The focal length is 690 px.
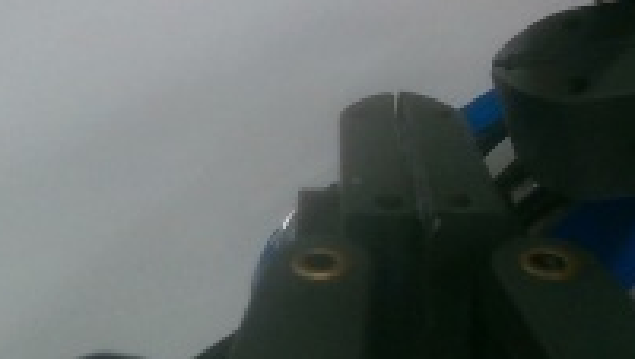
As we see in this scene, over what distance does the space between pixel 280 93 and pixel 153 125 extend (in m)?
0.033

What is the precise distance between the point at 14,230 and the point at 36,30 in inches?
2.56

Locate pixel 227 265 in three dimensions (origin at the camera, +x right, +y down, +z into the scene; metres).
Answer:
(-0.019, 0.018, 0.150)

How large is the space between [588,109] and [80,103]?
13.0cm

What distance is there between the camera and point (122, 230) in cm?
15.4

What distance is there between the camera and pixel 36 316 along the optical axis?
142mm

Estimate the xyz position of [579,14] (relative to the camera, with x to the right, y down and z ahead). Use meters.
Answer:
(0.037, -0.023, 0.095)

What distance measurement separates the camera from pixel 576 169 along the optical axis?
0.093 m

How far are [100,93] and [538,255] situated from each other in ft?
0.471

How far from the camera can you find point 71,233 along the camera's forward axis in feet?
0.502

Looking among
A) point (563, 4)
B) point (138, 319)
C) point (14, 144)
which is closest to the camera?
point (138, 319)

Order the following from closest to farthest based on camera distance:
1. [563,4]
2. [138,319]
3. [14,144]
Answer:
[138,319]
[14,144]
[563,4]

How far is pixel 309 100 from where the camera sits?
17.9cm

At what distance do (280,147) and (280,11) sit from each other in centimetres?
5.1

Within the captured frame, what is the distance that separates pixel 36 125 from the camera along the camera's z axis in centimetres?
17.0

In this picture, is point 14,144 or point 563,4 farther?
point 563,4

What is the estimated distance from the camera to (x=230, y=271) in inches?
5.86

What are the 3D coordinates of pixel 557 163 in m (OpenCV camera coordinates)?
(0.033, -0.002, 0.093)

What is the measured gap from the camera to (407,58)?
18.9 cm

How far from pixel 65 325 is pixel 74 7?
98 millimetres

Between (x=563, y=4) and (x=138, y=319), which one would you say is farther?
(x=563, y=4)

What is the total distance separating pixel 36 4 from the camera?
0.196 metres
